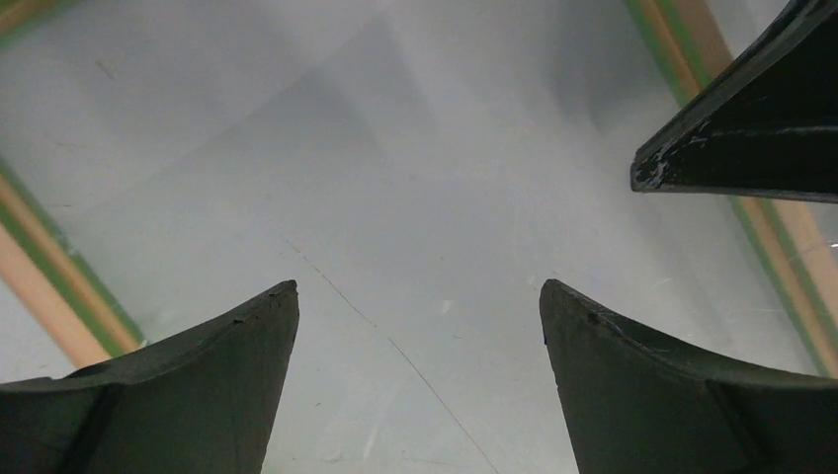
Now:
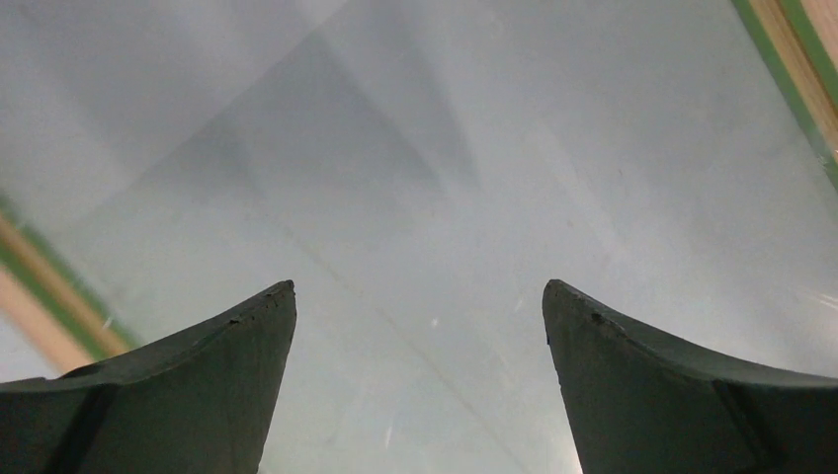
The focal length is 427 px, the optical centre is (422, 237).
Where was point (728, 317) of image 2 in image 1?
hidden
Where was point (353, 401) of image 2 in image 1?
[348, 410]
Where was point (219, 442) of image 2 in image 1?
on the gripper
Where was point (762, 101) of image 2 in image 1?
hidden
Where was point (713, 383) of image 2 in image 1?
on the gripper
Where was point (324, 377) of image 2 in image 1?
[323, 388]
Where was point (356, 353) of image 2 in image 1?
[354, 365]
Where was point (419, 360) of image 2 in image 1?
[410, 373]
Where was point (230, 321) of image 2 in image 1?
on the gripper
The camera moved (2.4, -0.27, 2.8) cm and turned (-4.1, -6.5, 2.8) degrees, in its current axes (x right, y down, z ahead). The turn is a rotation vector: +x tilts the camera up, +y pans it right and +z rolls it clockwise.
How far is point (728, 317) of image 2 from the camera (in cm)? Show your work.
In image 1: hidden, so can't triangulate
Estimated depth ≈ 19.6 cm
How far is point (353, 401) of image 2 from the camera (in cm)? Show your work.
In image 1: (348, 410)
Lens distortion: small
Without the rotation = (348, 410) rotated by (4.1, 6.5, -2.8) degrees = (406, 376)
Disparity in x = 406 - 353 = 53 px
Pixels from centre = 406 - 422 = -16 px
Depth = (focal length × move right - pixels from centre × move ahead) / disparity = (427 × 2.4 - (-16) × 2.8) / 53 = (1024.8 - (-44.8)) / 53 = 1069.6 / 53 = 20.2 cm
